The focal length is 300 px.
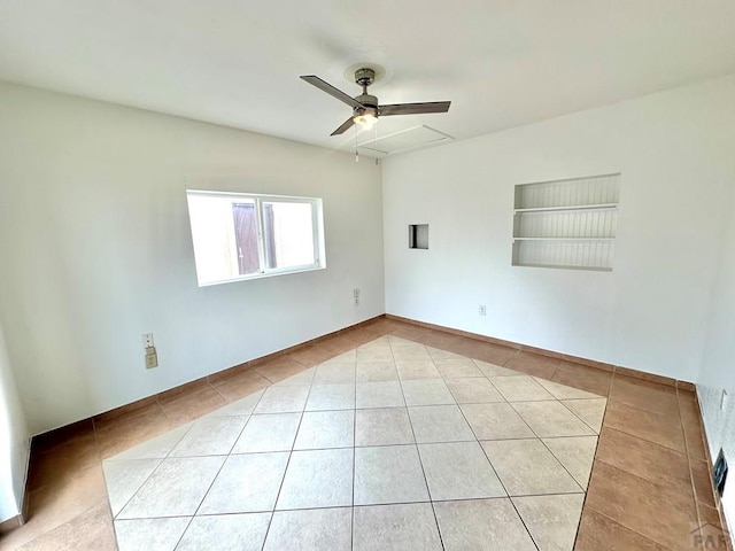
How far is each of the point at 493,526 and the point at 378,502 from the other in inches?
21.5

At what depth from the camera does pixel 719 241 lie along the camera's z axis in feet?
7.23

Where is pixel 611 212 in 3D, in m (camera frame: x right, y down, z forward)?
(2.29, -0.59, 2.83)

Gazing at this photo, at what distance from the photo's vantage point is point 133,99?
7.05 feet

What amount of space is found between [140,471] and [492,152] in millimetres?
3988

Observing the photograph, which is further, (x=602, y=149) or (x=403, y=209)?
(x=403, y=209)

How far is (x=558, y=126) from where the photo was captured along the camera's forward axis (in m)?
2.83

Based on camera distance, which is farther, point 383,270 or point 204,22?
point 383,270

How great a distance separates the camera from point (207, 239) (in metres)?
2.82

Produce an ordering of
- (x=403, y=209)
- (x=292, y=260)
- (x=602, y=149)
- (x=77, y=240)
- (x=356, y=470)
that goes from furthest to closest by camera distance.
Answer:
(x=403, y=209)
(x=292, y=260)
(x=602, y=149)
(x=77, y=240)
(x=356, y=470)

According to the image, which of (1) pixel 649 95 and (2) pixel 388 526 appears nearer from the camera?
(2) pixel 388 526

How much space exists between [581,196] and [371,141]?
2252 mm

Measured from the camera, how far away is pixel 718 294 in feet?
6.95

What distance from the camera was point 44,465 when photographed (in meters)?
1.88

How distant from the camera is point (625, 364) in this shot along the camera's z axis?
2.73m

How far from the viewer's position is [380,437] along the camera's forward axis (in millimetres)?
2012

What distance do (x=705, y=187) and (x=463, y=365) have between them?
2.33 meters

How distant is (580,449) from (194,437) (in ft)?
8.26

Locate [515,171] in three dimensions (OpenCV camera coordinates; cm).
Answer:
(155, -109, 316)

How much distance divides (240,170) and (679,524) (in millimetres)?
3742

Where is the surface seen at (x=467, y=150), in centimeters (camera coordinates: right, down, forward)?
(115, -143, 346)

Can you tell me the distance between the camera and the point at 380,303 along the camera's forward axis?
15.1ft

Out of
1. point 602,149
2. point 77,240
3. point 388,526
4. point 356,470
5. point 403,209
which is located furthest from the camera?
point 403,209
